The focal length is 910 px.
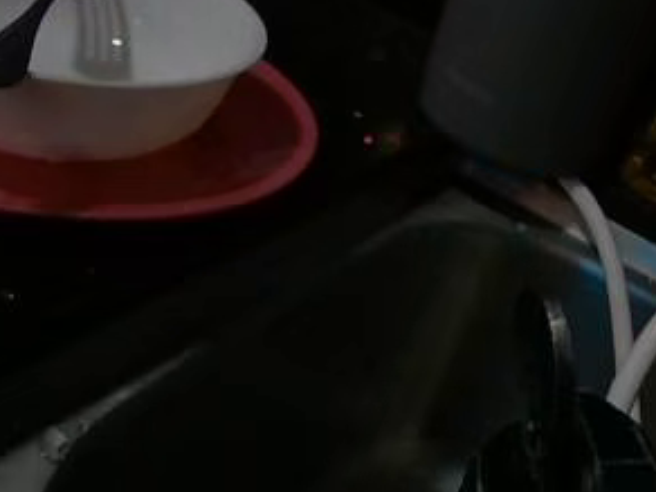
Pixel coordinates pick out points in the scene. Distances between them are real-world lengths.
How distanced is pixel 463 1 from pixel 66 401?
0.928ft

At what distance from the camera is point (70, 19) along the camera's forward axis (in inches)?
16.18

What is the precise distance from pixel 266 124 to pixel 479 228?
0.130m

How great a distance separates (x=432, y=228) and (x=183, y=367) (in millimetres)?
179

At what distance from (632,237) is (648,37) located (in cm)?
10.3

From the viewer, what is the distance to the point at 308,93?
51.7cm

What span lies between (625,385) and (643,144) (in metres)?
0.189

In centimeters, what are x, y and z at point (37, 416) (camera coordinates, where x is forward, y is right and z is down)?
(28.2, -8.5, 5.1)

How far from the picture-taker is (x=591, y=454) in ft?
0.277

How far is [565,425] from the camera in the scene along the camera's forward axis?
0.091 meters

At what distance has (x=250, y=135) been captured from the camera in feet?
1.340

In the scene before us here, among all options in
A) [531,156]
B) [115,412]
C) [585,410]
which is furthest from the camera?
[531,156]

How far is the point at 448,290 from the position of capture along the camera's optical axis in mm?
485

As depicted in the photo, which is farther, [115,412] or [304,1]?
[304,1]

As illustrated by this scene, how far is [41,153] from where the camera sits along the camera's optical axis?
333 mm

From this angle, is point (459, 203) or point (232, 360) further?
point (459, 203)

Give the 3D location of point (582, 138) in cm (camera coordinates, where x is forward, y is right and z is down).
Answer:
(46.9, 13.4, -5.8)

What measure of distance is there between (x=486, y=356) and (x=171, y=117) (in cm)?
23.3

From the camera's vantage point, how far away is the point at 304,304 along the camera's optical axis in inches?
15.33

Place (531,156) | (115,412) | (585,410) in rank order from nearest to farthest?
(585,410) < (115,412) < (531,156)

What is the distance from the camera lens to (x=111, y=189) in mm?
348

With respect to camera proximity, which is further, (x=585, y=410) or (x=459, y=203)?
(x=459, y=203)

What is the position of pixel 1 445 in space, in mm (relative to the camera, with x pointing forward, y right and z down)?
(269, -91, 57)
